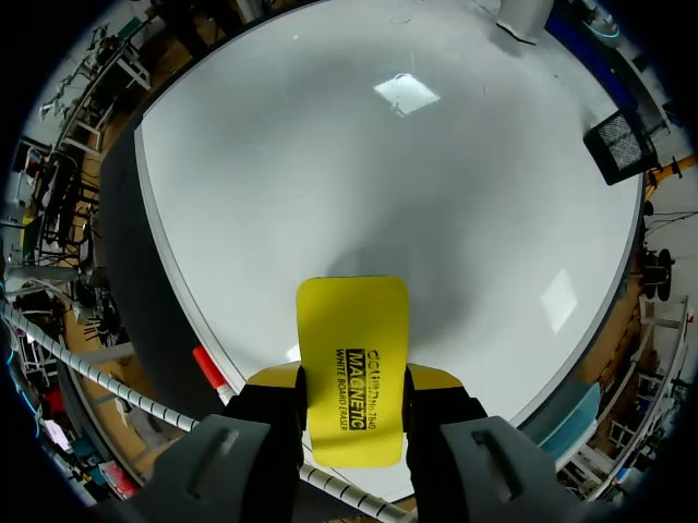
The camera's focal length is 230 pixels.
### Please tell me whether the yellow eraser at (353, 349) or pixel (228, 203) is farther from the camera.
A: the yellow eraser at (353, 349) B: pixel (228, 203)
B

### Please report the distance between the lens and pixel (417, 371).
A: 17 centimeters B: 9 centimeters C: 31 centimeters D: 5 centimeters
B

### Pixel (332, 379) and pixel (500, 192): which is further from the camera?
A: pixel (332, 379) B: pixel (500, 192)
B

